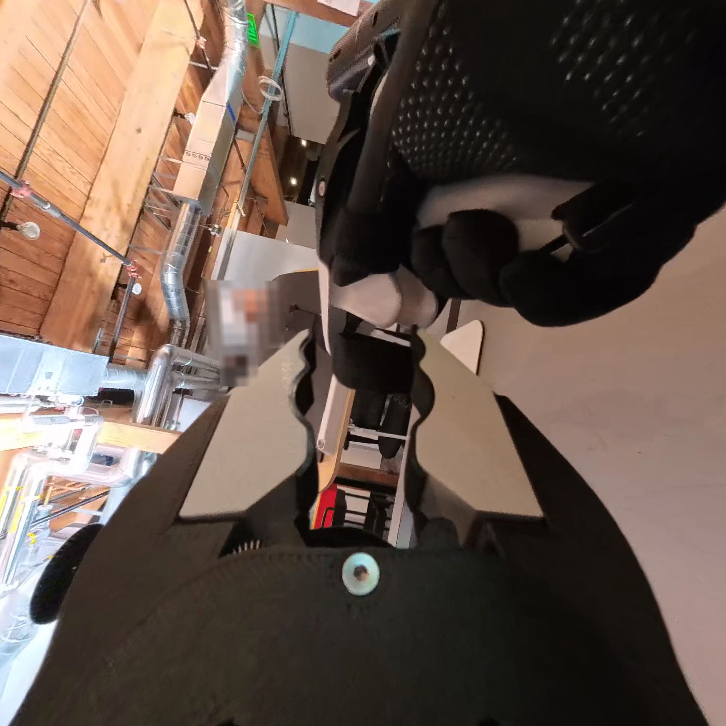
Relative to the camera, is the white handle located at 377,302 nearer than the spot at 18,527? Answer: Yes
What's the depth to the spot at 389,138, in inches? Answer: Approximately 3.8 in
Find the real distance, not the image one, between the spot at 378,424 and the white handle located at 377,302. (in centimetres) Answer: Approximately 217.2 cm
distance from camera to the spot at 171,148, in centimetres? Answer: Approximately 379.1 cm
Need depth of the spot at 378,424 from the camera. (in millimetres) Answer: Approximately 2266 mm
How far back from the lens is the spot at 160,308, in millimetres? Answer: Approximately 3943 mm
